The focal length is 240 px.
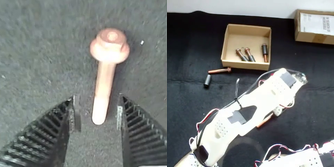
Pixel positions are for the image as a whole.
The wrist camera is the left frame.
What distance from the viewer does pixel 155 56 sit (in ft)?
0.45

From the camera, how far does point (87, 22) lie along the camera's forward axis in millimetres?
130

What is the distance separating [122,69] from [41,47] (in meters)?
0.05

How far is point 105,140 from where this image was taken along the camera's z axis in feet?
0.65

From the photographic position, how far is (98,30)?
13.2 cm

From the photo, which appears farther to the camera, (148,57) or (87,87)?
(87,87)

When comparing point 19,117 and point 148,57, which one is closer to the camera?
point 148,57

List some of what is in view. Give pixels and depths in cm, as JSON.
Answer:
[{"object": "copper bolt", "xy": [107, 72], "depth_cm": 13.3}]

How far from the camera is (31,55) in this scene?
149 mm

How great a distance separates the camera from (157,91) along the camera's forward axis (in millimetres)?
156

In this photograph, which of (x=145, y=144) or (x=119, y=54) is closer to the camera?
(x=145, y=144)

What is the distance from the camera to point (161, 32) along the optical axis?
0.13 m

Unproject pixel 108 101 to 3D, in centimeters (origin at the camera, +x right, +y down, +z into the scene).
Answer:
(1.6, 1.2, 15.7)

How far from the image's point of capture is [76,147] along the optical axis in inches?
8.17

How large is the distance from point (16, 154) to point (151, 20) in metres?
0.09

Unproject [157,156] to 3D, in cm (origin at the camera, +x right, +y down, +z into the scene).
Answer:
(2.8, 2.7, 8.7)

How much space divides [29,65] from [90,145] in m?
0.09

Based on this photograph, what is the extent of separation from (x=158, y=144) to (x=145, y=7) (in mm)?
69
